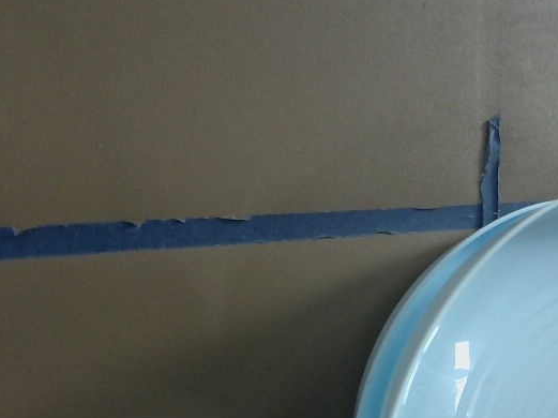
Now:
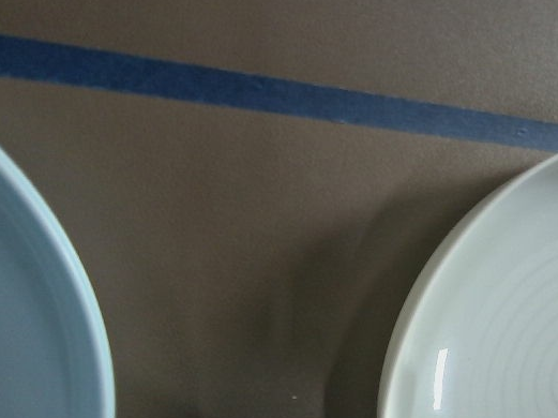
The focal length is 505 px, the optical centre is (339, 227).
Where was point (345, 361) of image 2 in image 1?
out of view
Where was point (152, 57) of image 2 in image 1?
out of view
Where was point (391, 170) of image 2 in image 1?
out of view
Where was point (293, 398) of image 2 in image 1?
out of view
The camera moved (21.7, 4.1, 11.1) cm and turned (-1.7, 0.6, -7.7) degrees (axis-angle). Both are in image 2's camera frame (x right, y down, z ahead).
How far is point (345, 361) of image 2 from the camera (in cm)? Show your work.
Match in image 1: out of view, so can't triangulate
Depth ~ 16.2 cm
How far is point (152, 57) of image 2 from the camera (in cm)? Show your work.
Match in image 1: out of view, so can't triangulate
Depth ~ 13.1 cm
